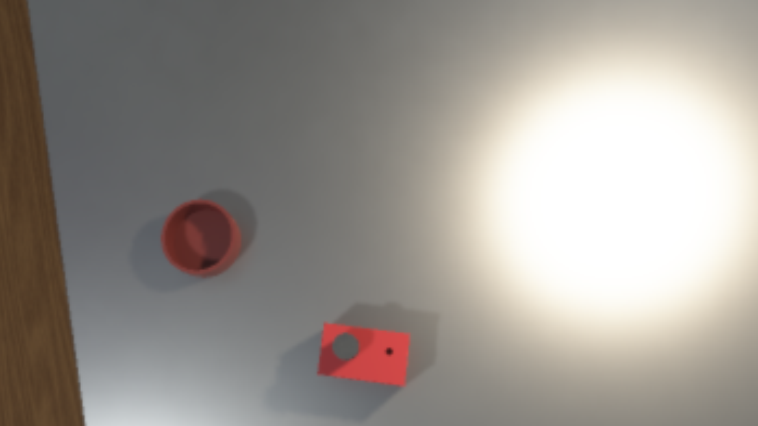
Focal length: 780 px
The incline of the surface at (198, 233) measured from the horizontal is 0°.
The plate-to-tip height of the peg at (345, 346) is 2.4 cm.
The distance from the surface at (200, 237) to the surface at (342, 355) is 21.0 cm.
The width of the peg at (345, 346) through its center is 2.4 cm.
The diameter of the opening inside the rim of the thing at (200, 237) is 6.9 cm.
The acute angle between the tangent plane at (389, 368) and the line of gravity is 90°.
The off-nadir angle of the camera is 12°.
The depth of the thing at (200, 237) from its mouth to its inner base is 3.1 cm.
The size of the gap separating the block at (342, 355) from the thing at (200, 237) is 11.8 cm.
